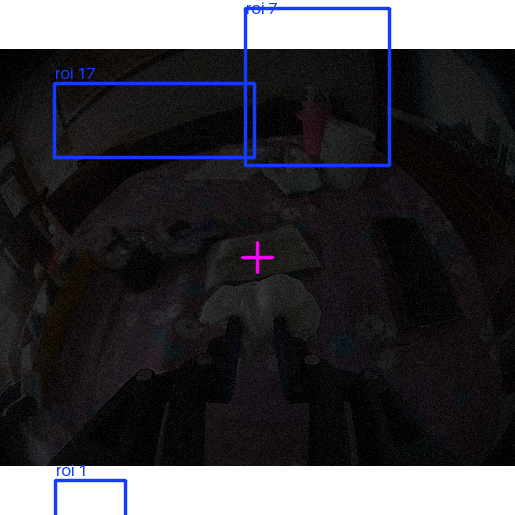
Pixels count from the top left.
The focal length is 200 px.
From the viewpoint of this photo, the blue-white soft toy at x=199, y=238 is 22 centimeters away.
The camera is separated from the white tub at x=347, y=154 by 24 centimeters.
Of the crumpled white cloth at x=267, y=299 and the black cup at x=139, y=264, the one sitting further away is the black cup.
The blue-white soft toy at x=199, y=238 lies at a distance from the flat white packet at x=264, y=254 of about 8 centimeters.
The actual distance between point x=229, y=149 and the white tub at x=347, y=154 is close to 39 centimeters.
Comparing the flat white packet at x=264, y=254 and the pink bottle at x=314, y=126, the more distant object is the pink bottle.
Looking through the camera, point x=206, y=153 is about 56 centimeters away.
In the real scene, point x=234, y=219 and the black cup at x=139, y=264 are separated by 15 centimeters, point to point.
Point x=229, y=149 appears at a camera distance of 50 centimeters.
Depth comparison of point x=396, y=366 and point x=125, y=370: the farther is point x=125, y=370.
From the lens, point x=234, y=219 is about 28 centimeters away.
